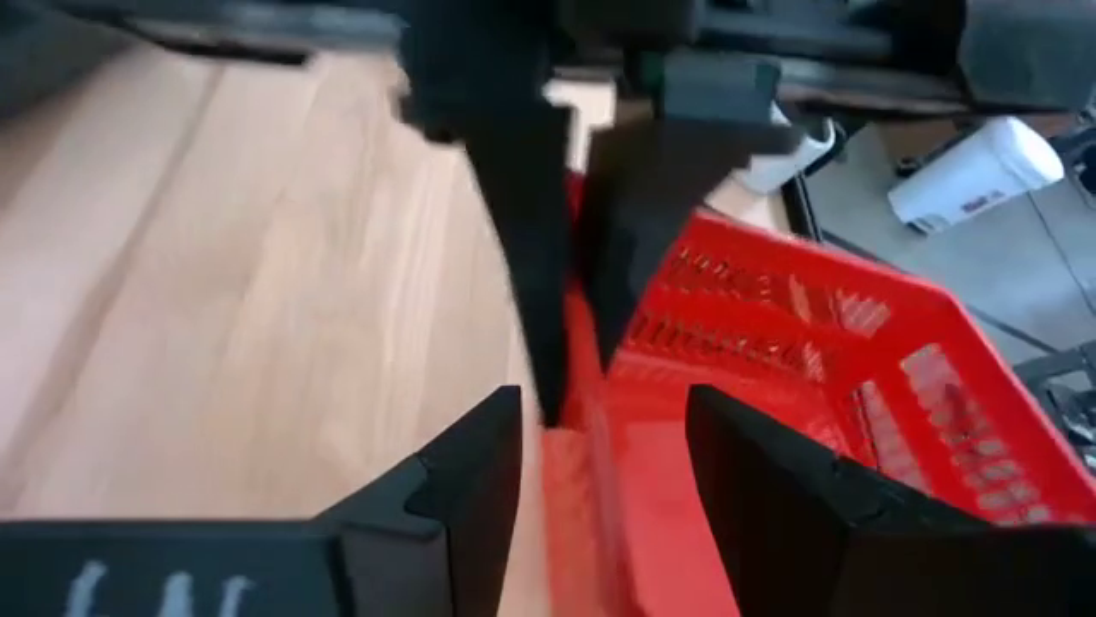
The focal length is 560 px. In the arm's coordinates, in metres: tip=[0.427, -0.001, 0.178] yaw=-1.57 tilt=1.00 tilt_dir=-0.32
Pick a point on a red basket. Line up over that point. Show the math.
Red basket: pixel (922, 410)
Spot straight below the gripper: (570, 428)
Error right in the image ≈ 0.184 m
Error up in the image ≈ 0.049 m
Image right, in the arm's axes = (cos(yaw), sin(yaw)) = (cos(-1.57), sin(-1.57)) = (0.001, -1.000)
Image up, in the arm's axes = (-sin(yaw), cos(yaw)) = (1.000, 0.001)
Move = error right · image right + error up · image up = 0.184 · (0.001, -1.000) + 0.049 · (1.000, 0.001) = (0.049, -0.184) m
Target = tip + move = (0.427, -0.001) + (0.049, -0.184) = (0.476, -0.185) m
Length of the move = √(0.049² + (-0.184)²) = 0.190 m
Lined up already (within 0.02 m)? 0.190 ≥ 0.02, so no
